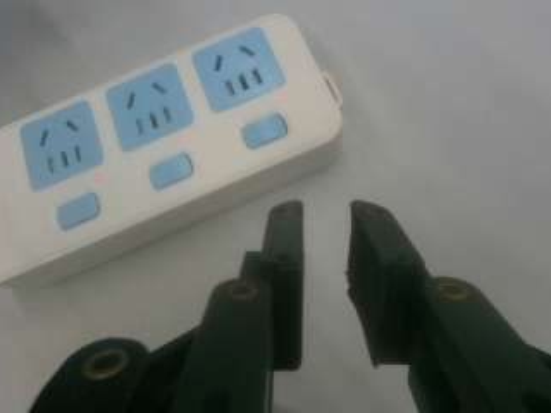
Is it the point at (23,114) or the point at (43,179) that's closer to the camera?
point at (43,179)
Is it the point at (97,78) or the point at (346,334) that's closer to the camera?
point at (346,334)
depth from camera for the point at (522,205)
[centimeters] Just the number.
16.0
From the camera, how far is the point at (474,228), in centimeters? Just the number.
16.0
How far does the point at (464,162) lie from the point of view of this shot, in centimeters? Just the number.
16.8
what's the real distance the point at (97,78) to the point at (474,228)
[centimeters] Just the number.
20.8
